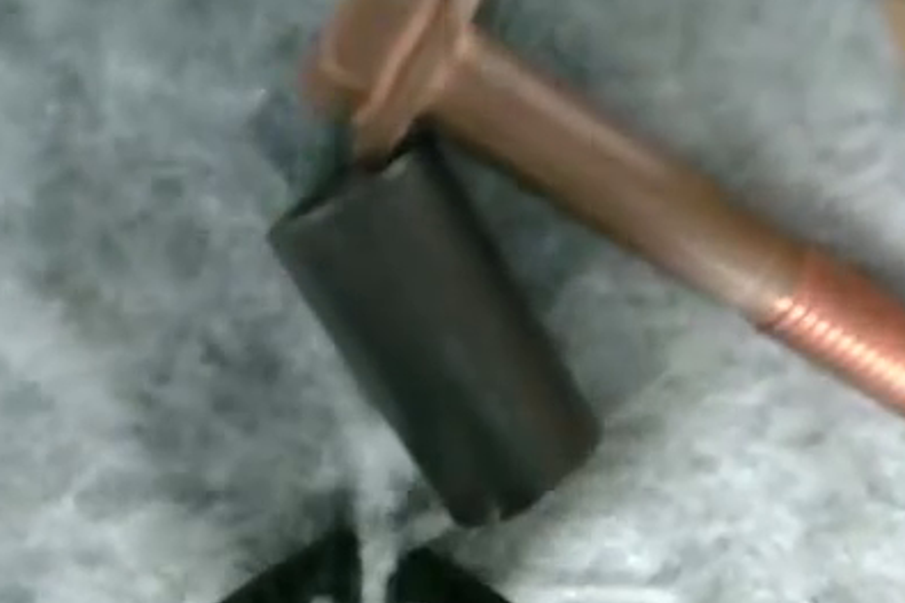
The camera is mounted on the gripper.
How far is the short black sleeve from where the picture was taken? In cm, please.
8.8 cm
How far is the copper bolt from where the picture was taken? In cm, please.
8.4 cm
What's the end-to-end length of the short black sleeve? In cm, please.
3.5 cm
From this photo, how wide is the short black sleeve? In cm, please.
1.7 cm
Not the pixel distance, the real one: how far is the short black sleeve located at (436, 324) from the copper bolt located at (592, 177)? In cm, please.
1.8 cm
